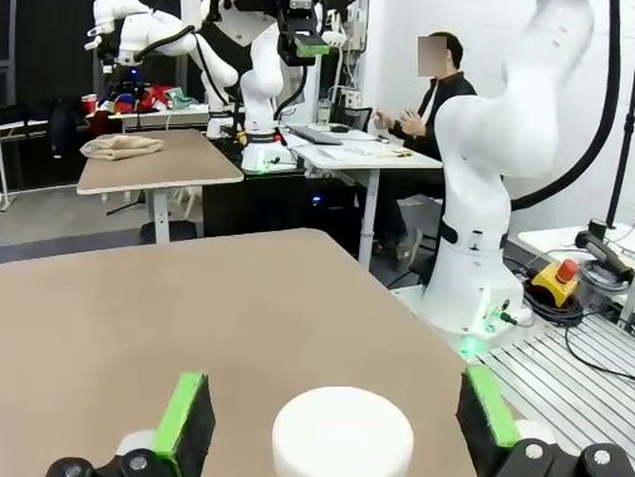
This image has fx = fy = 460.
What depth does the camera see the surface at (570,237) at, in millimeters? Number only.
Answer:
1109
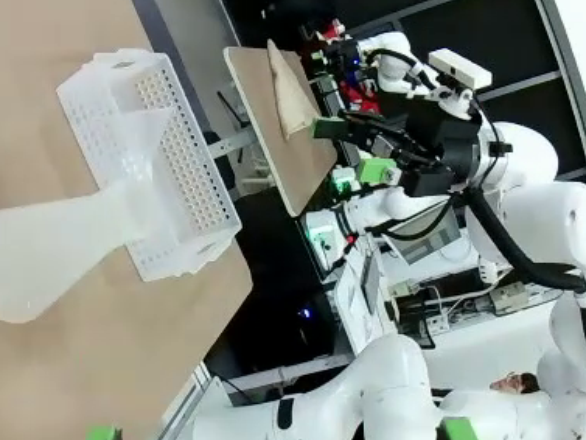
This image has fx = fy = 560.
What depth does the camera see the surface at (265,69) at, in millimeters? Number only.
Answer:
2086
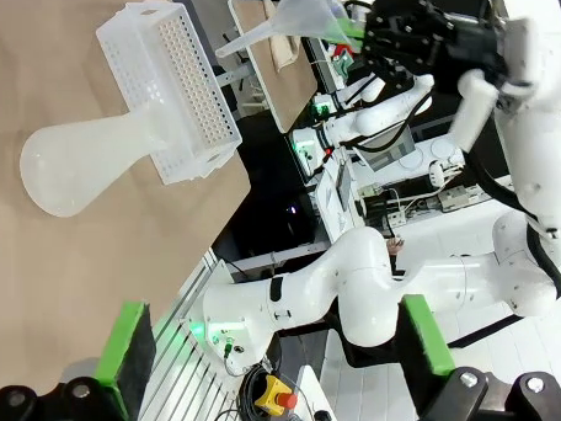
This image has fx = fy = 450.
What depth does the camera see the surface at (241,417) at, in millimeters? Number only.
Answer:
943
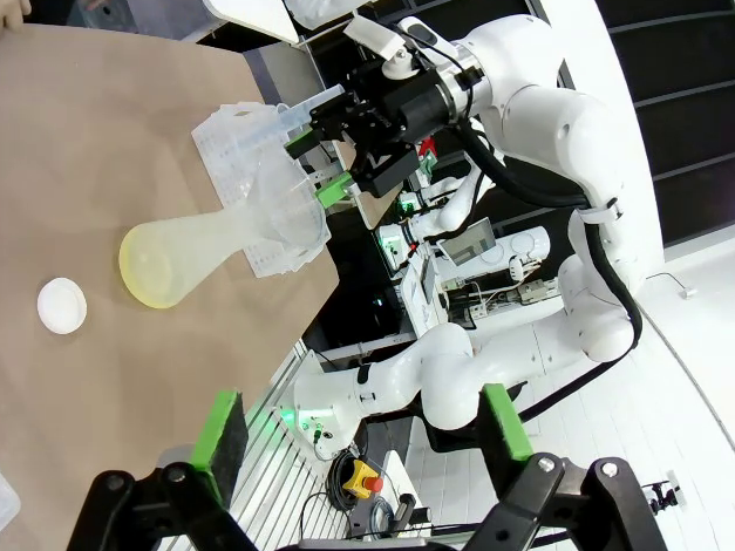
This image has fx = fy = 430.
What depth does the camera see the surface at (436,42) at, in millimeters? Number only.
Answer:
390
